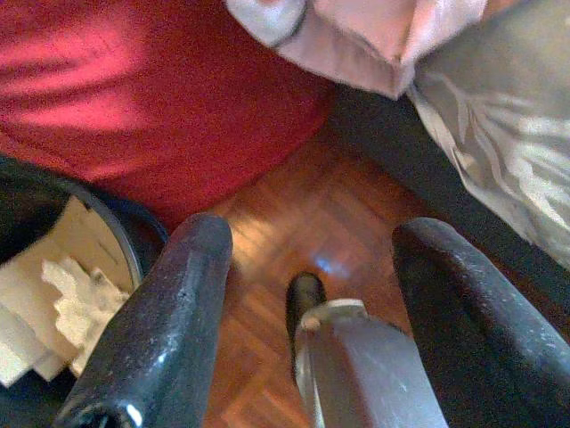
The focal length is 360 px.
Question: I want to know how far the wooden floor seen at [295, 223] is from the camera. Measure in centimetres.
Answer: 66.9 cm.

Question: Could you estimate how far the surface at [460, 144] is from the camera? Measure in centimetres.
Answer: 39.9 cm.

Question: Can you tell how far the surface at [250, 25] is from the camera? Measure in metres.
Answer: 0.284 m.

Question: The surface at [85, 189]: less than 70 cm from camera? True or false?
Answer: True.

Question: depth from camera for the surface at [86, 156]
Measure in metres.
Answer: 0.349 m.

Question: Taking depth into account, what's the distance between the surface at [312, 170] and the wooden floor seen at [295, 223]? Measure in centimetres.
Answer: 10.3 cm.

